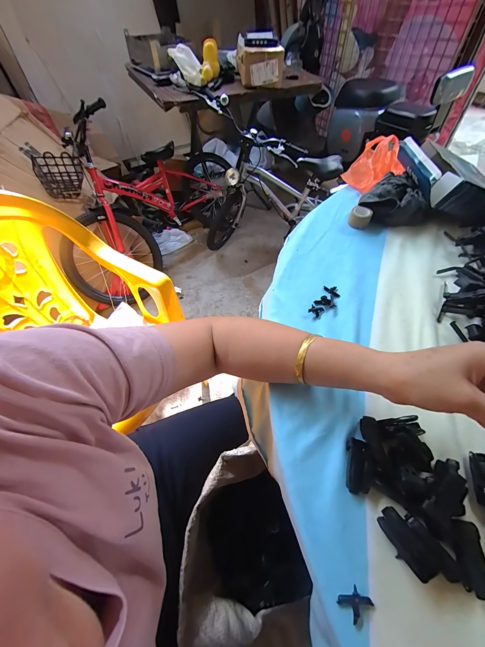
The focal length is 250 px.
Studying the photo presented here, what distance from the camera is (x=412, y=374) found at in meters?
0.200

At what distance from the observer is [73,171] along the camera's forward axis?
1.211m

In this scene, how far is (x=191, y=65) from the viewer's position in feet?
3.898

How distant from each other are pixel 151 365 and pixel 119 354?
0.032m

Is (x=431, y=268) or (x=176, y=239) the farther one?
(x=176, y=239)

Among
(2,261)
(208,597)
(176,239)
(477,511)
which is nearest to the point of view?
(477,511)

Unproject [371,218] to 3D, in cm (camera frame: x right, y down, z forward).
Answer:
(24.0, -19.5, 46.2)

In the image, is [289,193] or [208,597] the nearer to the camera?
[208,597]

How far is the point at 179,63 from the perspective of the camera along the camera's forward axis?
1178 mm

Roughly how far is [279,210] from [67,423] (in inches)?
63.93

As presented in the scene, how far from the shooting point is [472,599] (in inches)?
8.05

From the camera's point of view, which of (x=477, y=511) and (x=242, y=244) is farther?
(x=242, y=244)

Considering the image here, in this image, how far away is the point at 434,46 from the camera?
5.748ft

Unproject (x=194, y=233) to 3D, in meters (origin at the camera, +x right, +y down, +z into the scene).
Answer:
(-0.365, -0.692, 1.929)

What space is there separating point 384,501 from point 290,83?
197.4cm

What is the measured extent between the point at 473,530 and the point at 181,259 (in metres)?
1.767

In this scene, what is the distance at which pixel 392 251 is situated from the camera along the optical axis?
1.411 ft

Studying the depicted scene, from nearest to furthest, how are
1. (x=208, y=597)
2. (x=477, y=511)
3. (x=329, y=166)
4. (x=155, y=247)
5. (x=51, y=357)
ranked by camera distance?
(x=51, y=357) → (x=477, y=511) → (x=208, y=597) → (x=329, y=166) → (x=155, y=247)

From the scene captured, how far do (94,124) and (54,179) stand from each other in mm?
1272

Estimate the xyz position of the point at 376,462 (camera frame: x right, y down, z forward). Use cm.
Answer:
(13.2, 13.6, 24.6)

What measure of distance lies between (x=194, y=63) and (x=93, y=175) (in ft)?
2.429

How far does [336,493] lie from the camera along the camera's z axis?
0.797ft

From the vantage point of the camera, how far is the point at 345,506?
23.7 centimetres
